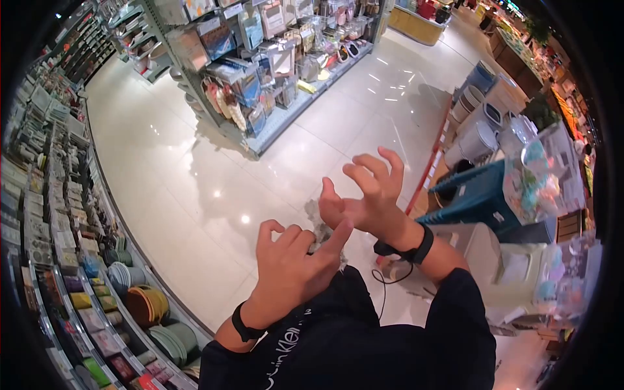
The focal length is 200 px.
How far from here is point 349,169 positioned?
198 millimetres

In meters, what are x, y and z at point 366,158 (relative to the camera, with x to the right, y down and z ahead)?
(0.071, -0.040, 0.216)

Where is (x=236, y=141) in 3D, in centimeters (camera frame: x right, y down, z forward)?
(-55.5, -43.8, 156.4)

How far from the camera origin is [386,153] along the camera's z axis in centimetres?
21.4

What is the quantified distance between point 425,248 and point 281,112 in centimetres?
153.6

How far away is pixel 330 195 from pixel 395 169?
0.289 ft

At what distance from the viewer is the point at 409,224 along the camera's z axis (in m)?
0.265

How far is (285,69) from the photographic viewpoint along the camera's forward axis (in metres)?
1.146

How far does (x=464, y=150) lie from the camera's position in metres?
1.206

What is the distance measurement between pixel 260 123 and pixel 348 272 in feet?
3.819

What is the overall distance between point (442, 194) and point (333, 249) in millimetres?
1485

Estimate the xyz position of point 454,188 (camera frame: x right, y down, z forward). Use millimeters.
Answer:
(978, -36, 1020)

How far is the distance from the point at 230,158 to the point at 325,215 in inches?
66.19

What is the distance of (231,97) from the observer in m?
1.031

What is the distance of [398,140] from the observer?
221.50 inches

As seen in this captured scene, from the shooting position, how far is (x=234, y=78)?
845mm

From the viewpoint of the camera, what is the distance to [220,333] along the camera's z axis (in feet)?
0.878

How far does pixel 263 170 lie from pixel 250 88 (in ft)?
2.813
